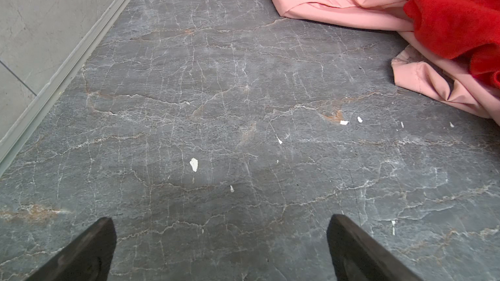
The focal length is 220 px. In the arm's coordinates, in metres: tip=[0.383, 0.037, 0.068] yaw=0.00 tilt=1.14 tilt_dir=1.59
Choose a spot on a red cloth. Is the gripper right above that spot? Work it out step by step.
Red cloth: pixel (471, 7)
Spot straight below the gripper: (224, 256)
Gap right in the picture ≈ 0.184 m
Gap up in the picture ≈ 0.130 m
Picture right, in the arm's axes = (cos(yaw), sin(yaw)) = (cos(0.00), sin(0.00)) = (1.000, 0.000)
Picture up, in the arm's axes = (-sin(yaw), cos(yaw)) = (0.000, 1.000)
Move = gap right × picture right + gap up × picture up = 0.184 × (1.000, 0.000) + 0.130 × (0.000, 1.000) = (0.184, 0.130) m
Target = tip + move = (0.383, 0.037) + (0.184, 0.130) = (0.567, 0.167) m
Length of the move = √(0.184² + 0.130²) = 0.225 m
Lined up (within 0.02 m)? 0.225 ≥ 0.02, so no
